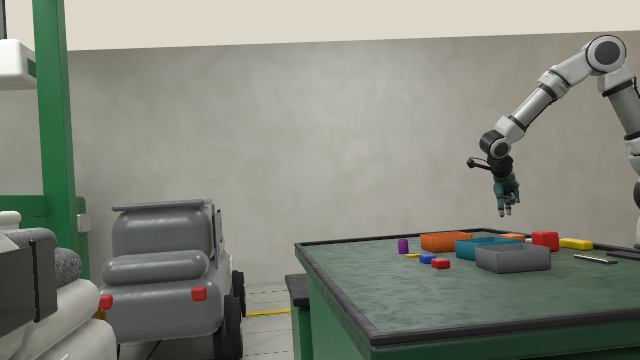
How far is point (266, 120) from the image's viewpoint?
6.66m

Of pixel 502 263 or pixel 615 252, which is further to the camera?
pixel 615 252

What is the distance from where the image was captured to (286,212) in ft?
21.84

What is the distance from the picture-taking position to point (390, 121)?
684.9 centimetres

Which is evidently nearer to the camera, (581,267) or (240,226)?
(581,267)

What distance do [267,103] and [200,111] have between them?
82.5 cm

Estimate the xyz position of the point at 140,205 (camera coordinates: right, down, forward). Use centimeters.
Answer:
(-126.6, 18.0, 377.9)

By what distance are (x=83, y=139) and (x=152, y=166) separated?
86.3cm

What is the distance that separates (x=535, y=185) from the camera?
23.149 feet

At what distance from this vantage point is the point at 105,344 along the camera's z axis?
7.780 feet

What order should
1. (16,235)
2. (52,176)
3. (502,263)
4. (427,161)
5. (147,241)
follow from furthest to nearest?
(427,161) → (52,176) → (147,241) → (16,235) → (502,263)

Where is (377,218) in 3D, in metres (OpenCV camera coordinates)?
(0.729, 0.488, 6.792)

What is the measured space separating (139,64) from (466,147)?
4.23 m

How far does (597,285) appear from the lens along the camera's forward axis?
101.0 cm

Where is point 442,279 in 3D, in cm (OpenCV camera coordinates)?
(27.1, 22.0, 118.6)

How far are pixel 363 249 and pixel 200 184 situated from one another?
4942 millimetres

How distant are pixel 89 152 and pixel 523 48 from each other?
5.67 metres

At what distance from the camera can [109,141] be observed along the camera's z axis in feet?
21.10

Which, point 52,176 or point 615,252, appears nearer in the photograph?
point 615,252

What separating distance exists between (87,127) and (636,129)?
6.15 m

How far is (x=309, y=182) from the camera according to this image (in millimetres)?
6702

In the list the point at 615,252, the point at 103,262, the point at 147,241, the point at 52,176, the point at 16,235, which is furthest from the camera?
the point at 103,262

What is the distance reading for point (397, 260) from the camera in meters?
1.54
